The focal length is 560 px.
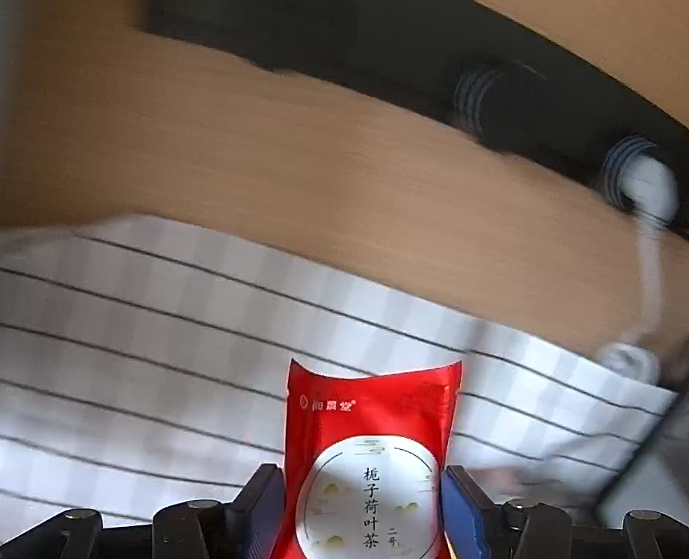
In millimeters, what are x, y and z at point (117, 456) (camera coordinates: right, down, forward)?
(-151, 113, 338)

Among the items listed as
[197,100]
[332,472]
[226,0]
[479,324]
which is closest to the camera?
[332,472]

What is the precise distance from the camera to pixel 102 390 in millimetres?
347

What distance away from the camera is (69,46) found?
0.297 meters

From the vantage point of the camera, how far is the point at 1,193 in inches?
12.89

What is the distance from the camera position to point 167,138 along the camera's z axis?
340 millimetres

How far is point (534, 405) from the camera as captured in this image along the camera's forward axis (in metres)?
0.463

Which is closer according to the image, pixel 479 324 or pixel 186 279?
pixel 186 279

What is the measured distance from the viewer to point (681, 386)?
0.436 m

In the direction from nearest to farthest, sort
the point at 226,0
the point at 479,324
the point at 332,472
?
the point at 332,472 < the point at 226,0 < the point at 479,324

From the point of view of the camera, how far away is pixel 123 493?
13.30 inches

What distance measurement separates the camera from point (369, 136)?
1.186 ft

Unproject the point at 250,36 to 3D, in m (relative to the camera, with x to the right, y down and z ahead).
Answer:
(-0.055, -0.143, 0.306)

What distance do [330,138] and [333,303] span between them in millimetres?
117

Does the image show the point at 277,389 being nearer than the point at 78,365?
No

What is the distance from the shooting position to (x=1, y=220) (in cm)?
33.4

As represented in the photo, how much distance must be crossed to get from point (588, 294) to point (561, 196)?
0.098 metres

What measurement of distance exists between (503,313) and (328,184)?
0.593ft

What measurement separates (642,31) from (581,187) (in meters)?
0.133

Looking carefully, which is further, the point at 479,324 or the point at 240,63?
the point at 479,324

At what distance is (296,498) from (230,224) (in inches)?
9.89

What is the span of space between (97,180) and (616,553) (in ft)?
1.158

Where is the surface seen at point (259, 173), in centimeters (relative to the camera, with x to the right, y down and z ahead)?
(-5.5, -7.0, 36.2)
